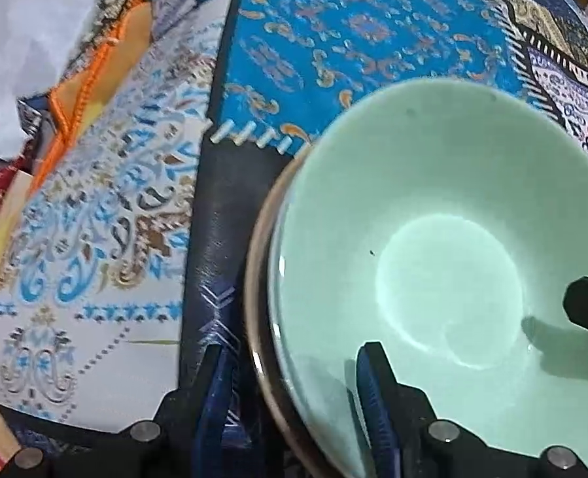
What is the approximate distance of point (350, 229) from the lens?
0.14 metres

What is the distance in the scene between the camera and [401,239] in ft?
0.49

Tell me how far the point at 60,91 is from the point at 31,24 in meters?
0.18

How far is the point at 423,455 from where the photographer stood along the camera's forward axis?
7.1 centimetres

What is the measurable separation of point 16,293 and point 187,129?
112 mm

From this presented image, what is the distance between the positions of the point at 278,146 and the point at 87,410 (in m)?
0.14

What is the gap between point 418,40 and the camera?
0.25m

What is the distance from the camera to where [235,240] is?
15.2 cm

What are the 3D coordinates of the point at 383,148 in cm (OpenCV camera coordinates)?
(3.1, -3.1, 13.4)

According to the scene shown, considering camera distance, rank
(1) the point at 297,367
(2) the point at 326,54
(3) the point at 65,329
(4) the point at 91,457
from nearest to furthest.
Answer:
(4) the point at 91,457, (1) the point at 297,367, (3) the point at 65,329, (2) the point at 326,54

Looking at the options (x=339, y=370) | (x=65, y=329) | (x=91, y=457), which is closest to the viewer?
(x=91, y=457)

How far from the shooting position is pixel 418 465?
69mm

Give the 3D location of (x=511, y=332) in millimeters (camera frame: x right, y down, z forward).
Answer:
(88, 37, 143)

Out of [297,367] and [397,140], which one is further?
[397,140]

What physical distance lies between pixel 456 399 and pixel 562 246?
0.08m

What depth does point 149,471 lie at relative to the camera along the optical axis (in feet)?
0.22

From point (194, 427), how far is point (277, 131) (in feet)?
0.45

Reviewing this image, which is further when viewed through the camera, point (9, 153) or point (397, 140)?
point (9, 153)

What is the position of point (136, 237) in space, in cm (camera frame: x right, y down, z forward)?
(-6.4, -0.1, 15.4)

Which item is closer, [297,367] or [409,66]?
[297,367]

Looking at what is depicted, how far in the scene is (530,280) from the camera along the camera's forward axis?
148 mm

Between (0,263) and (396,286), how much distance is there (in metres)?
0.19

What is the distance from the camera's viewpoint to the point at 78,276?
152 millimetres
